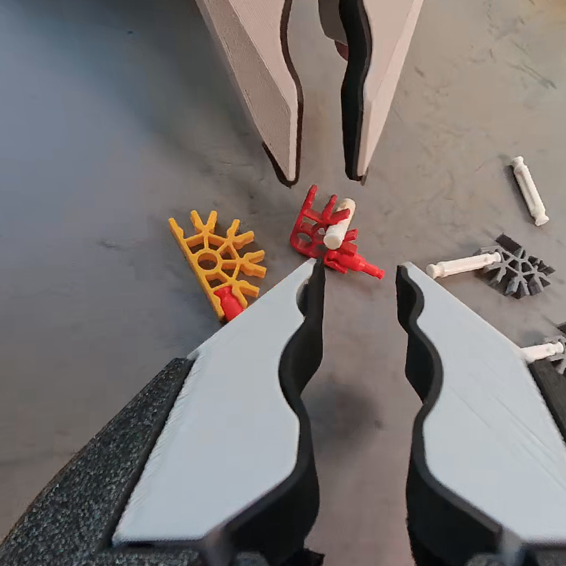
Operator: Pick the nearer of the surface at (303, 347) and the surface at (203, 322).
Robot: the surface at (303, 347)
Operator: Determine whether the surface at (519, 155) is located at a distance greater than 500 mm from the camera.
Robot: no
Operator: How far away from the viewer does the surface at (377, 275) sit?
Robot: 168 mm
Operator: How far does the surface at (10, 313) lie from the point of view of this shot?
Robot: 153 mm
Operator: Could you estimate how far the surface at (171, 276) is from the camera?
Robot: 164 mm
